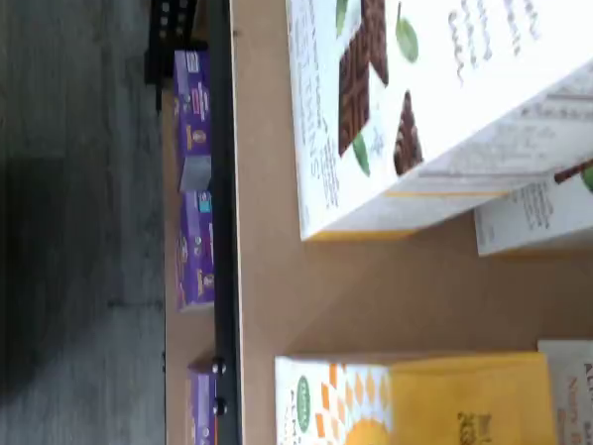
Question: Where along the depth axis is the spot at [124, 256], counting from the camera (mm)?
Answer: 967 mm

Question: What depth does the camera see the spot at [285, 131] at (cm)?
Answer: 29.2 cm

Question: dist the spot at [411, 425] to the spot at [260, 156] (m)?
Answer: 0.172 m

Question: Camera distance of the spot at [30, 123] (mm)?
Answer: 973 mm

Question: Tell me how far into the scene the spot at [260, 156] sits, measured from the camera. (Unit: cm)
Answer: 28.6 cm

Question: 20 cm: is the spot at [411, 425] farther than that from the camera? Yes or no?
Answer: No

